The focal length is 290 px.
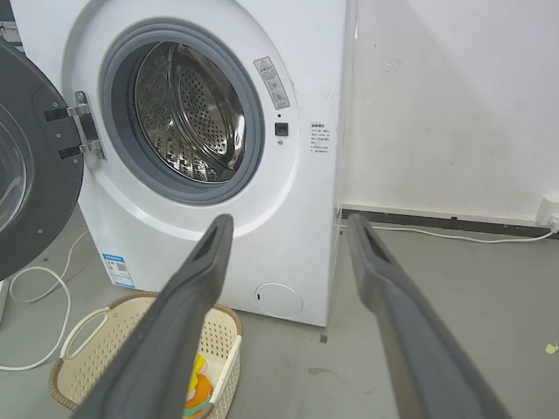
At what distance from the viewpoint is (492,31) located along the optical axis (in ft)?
2.339

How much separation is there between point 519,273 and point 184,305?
3.394 feet

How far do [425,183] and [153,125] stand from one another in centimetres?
84.7

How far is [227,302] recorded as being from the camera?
0.701 meters

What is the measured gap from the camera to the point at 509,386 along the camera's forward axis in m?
0.541

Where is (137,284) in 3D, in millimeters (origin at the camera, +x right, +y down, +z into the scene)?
(-379, 199, 762)

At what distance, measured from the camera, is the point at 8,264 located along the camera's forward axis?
51.4 cm

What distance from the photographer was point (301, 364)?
609 millimetres

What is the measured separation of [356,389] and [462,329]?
30.3cm

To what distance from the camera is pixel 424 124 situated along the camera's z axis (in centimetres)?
86.8

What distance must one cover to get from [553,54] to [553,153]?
0.917ft

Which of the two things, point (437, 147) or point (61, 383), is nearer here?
point (61, 383)

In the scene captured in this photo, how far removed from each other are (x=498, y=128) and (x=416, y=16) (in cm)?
40.5

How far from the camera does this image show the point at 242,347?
64.9cm

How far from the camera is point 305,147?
45.6cm

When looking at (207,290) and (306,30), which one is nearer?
(207,290)

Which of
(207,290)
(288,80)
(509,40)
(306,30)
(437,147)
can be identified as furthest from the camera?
(437,147)

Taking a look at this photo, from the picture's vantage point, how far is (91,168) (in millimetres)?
616

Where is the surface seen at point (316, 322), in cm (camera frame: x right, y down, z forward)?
(8.4, 25.9, 65.4)

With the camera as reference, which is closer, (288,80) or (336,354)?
(288,80)

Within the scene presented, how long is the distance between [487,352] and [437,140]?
1.964 feet

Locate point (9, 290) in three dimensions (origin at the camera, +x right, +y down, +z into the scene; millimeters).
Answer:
(-815, 245, 835)

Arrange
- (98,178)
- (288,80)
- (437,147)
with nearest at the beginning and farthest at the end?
(288,80) → (98,178) → (437,147)
